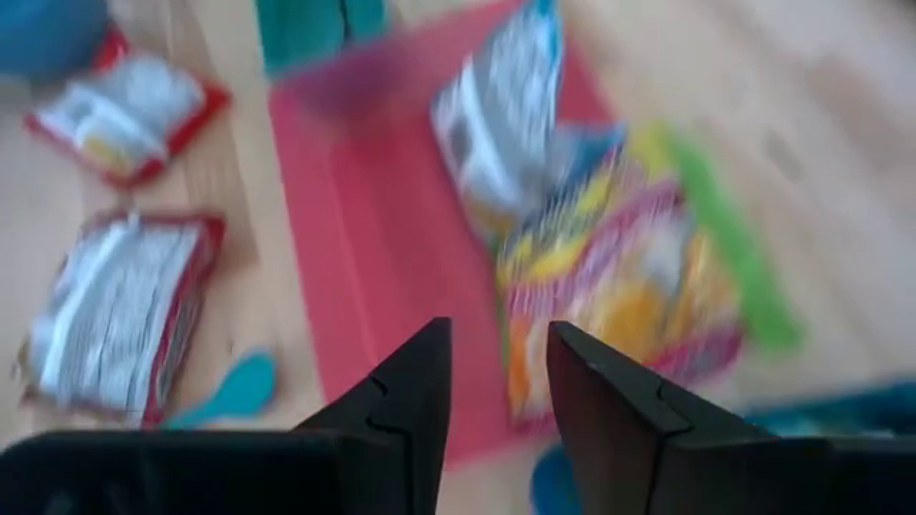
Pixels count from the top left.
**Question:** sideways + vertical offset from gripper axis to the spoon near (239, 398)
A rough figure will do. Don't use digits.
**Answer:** fifteen centimetres left; thirteen centimetres down

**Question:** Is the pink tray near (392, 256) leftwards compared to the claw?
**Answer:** yes

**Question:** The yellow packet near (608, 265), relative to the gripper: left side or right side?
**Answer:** right

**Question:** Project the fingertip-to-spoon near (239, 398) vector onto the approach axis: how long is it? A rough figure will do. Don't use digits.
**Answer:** fourteen centimetres

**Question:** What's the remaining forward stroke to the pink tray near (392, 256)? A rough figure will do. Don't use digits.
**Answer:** twenty centimetres

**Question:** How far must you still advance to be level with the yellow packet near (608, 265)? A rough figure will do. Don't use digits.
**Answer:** nine centimetres

